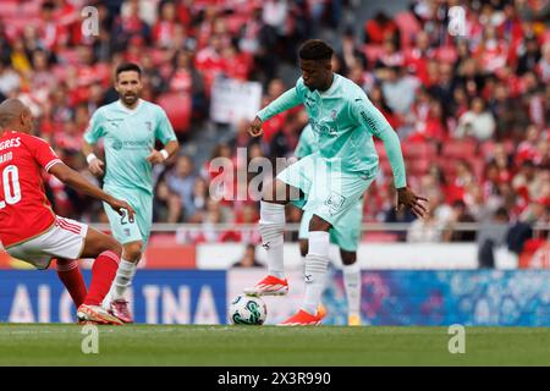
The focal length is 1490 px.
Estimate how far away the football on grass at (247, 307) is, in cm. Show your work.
Opposite edges: (229, 309), (267, 309)
True span ~ 34.1 cm
Apparent span = 267 - 229 = 38 px
Depth = focal length * true span / apparent span = 1490 * 34.1 / 38 = 1337.1 cm
